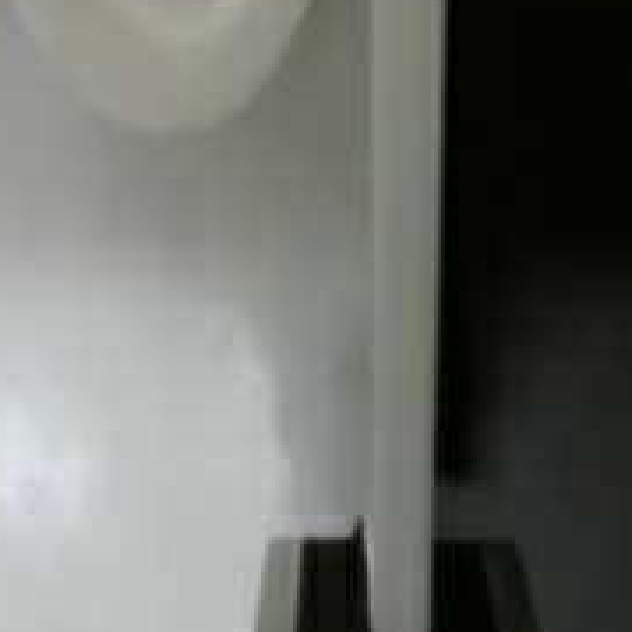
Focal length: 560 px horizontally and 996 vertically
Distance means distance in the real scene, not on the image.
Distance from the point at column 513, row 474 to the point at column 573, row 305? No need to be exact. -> about 2 centimetres
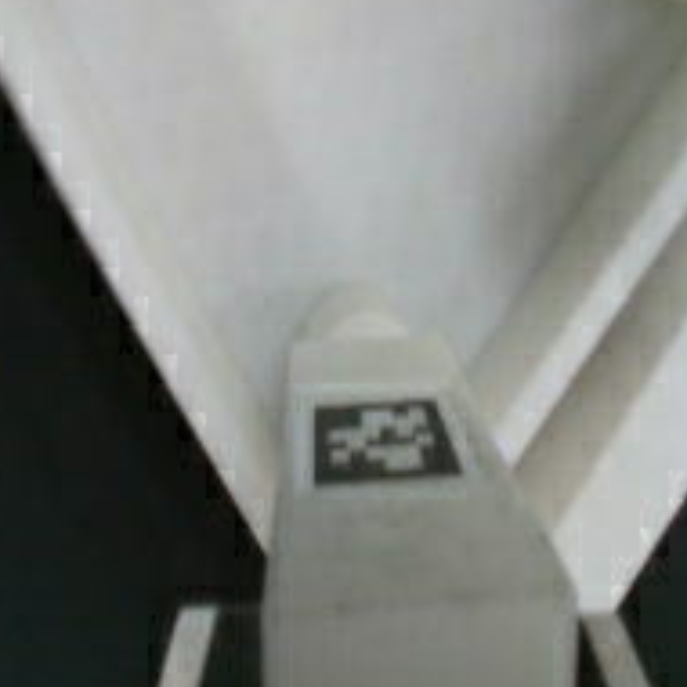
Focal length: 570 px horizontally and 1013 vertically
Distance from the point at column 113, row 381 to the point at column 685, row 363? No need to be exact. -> about 14 centimetres
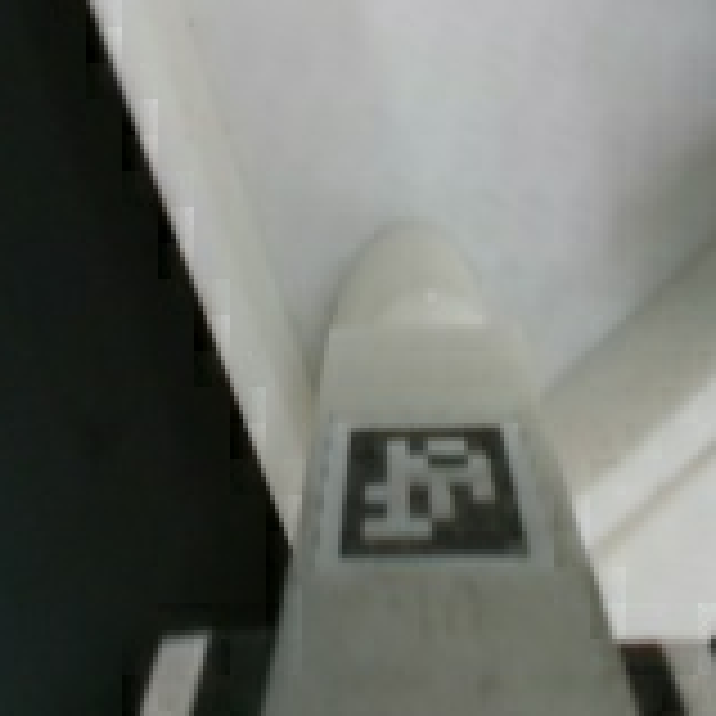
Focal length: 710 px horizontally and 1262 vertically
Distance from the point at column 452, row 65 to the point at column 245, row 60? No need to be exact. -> about 4 centimetres
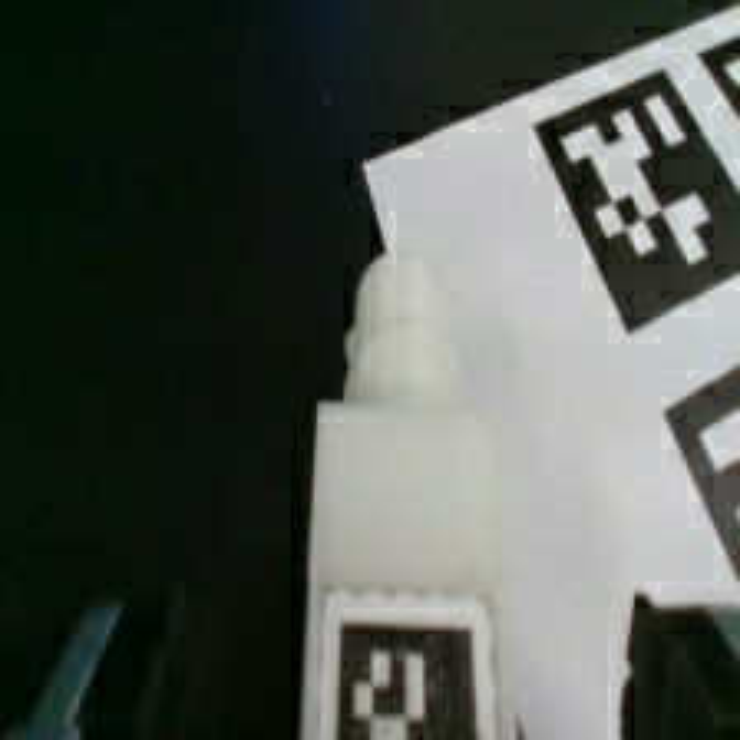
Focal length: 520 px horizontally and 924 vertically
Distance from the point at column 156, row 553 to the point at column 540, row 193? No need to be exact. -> about 11 centimetres
